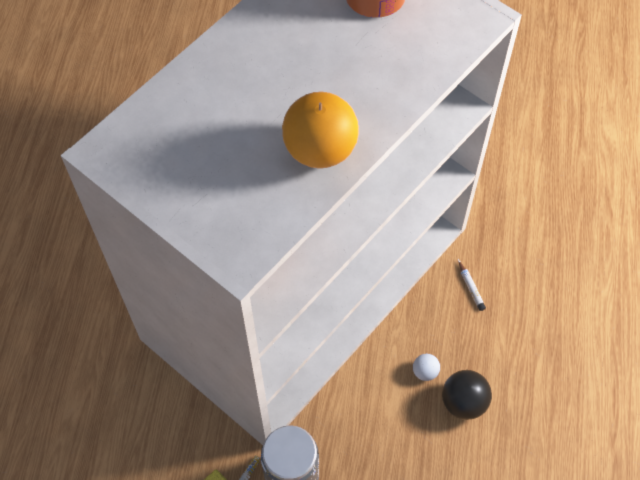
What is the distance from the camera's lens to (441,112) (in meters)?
1.278

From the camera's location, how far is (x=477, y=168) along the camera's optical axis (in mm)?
1414

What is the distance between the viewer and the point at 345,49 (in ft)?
3.662

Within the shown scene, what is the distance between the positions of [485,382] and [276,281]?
40.5cm

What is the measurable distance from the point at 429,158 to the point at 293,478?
0.444m

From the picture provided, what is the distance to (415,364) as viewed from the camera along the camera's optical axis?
1.453 metres

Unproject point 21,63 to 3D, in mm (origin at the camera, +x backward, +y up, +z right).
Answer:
(-1752, 312, -528)

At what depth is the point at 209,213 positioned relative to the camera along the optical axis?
101.7 centimetres

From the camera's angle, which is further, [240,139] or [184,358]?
[184,358]

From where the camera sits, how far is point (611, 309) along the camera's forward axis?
152.6cm

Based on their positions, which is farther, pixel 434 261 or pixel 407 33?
pixel 434 261

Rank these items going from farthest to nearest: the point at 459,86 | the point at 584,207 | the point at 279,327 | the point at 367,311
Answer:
1. the point at 584,207
2. the point at 367,311
3. the point at 459,86
4. the point at 279,327

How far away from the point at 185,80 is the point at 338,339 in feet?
1.776

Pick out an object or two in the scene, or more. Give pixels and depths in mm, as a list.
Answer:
- ball [426, 367]: 1442 mm
- jar [290, 455]: 1285 mm

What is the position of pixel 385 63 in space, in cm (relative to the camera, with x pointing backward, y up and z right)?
(-110.7, 19.7, 7.3)

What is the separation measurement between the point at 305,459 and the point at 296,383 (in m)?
0.192

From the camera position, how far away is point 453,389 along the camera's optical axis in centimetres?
140.0

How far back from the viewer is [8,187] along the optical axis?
5.356 feet
